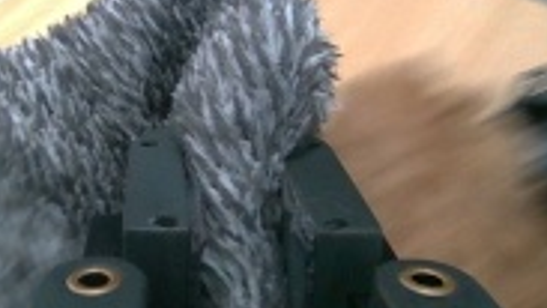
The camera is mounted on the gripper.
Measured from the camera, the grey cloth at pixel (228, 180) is 3.8 inches away.
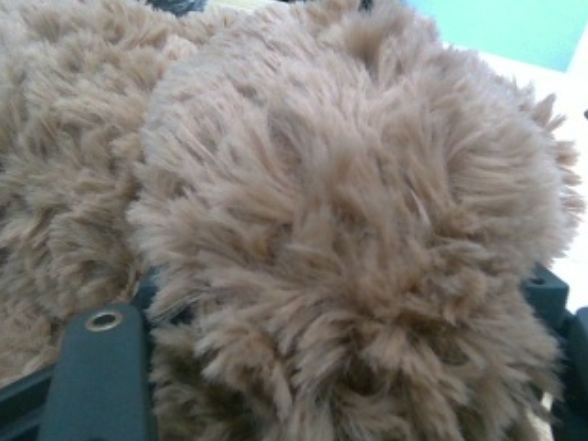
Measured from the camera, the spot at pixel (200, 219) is 2.8 inches away.
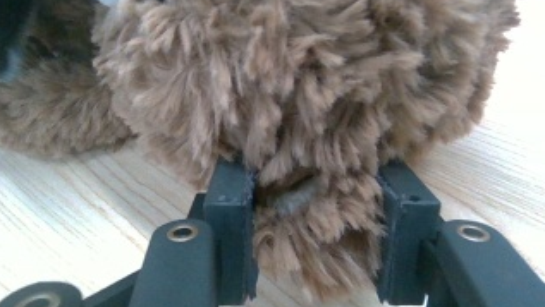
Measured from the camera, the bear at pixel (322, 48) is 2.6 inches away.
